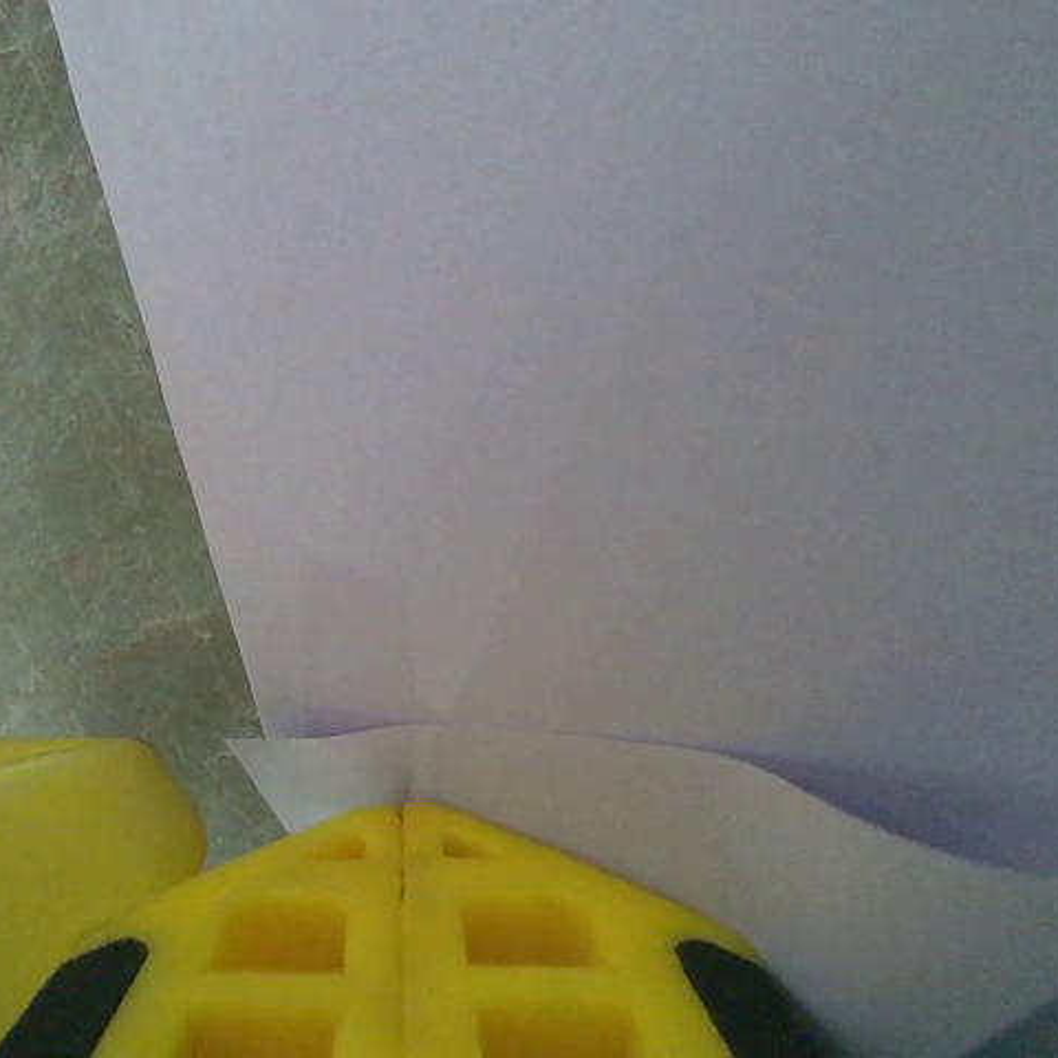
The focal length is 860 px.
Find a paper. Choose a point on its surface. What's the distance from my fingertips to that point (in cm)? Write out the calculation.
Where the fingertips would meet: at (413, 845), depth: about 9.3 cm
Paper: at (918, 948), depth: about 5.5 cm
Ahead = object depth - fingertip depth = 5.5 - 9.3 = -3.8 cm
Right of the fingertips: about 3.3 cm
Down from the fingertips: about -0.7 cm
Total distance = sqrt(ahead^2 + right^2 + down^2) = sqrt((-3.8)^2 + 3.3^2 + (-0.7)^2) = 5.1 cm
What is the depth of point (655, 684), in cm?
6.6
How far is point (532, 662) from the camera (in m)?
0.07
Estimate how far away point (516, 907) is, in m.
0.07
